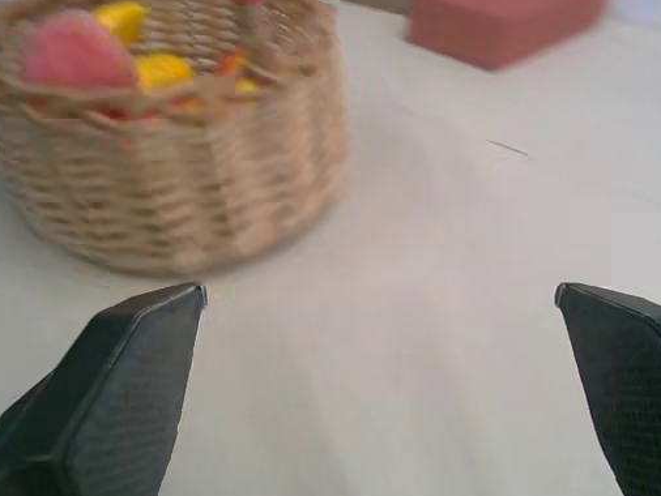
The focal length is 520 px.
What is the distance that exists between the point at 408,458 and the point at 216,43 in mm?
329

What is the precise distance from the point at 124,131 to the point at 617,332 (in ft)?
0.627

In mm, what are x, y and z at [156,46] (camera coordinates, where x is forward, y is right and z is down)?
(381, -126, -146)

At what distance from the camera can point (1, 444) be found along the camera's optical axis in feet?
0.186

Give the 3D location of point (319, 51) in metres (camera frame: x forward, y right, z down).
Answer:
(0.256, -0.005, -0.096)

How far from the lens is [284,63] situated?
0.763 feet

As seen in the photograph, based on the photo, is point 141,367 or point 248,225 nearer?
point 141,367

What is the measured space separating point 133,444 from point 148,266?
0.655 ft

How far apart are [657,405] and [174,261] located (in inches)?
8.66

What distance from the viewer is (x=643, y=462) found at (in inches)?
2.76

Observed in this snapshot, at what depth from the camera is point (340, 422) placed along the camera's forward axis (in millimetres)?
210

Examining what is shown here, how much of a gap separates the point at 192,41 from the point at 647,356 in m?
0.384

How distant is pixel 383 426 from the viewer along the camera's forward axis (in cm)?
20.7

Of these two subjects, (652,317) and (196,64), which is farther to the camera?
(196,64)

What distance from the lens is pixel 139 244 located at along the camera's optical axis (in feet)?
0.824

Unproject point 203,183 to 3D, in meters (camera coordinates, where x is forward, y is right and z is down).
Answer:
(0.228, -0.055, -0.028)

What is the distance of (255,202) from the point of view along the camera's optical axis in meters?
0.248

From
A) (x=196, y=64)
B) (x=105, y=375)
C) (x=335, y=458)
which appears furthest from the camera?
(x=196, y=64)

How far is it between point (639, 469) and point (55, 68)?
27.3 centimetres

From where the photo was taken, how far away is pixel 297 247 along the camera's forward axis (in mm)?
297

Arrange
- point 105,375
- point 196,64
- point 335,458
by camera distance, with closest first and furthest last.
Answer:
point 105,375 → point 335,458 → point 196,64

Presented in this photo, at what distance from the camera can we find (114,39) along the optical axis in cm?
26.8

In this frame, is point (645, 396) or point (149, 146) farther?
point (149, 146)
